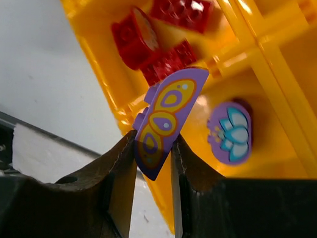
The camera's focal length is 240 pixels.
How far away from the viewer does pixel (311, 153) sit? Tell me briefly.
Estimated at 161 mm.
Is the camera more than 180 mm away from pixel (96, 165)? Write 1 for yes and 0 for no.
0
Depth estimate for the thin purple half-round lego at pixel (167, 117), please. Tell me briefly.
Close to 121 mm.
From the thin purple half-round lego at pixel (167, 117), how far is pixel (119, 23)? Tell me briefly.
Around 167 mm, point to point.
